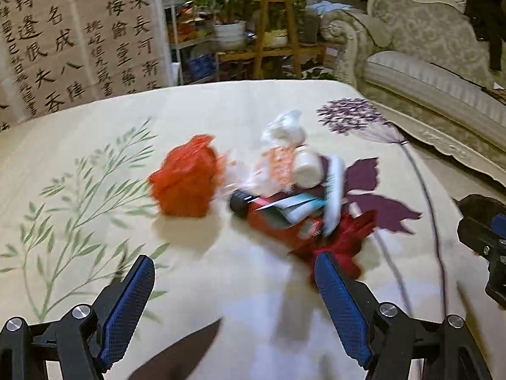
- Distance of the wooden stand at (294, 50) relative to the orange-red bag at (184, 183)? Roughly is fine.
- 1199 millimetres.
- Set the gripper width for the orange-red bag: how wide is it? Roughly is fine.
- 50 millimetres.
